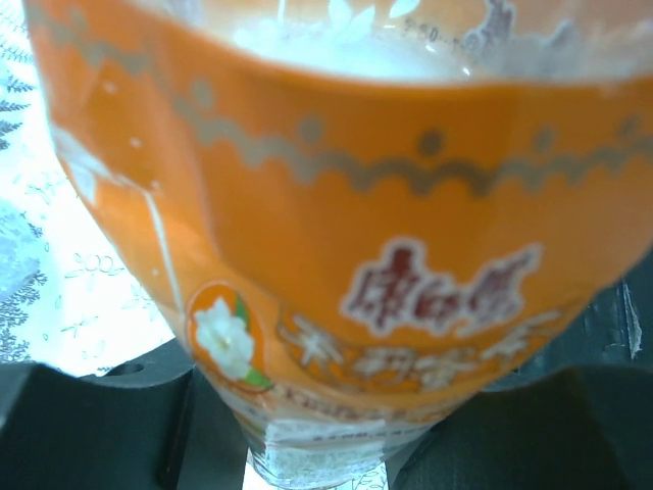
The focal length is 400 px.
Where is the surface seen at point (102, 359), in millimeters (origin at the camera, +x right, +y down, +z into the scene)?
(-117, 60, 214)

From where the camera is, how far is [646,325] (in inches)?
8.62

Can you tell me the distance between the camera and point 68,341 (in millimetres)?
216

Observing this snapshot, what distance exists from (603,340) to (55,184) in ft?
1.069

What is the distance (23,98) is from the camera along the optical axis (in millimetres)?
244

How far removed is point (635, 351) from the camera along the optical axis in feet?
0.710

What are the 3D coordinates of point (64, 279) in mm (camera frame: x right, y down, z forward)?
(-143, 17, 223)

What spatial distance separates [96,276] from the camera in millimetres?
223

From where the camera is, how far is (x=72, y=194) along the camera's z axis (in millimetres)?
232

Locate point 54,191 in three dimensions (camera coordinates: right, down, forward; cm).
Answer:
(-15.5, -3.4, 23.3)

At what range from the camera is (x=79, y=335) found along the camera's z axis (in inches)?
8.53

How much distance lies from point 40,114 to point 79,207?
6.7 cm

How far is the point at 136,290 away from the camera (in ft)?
0.727

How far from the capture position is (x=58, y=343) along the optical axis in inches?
8.49
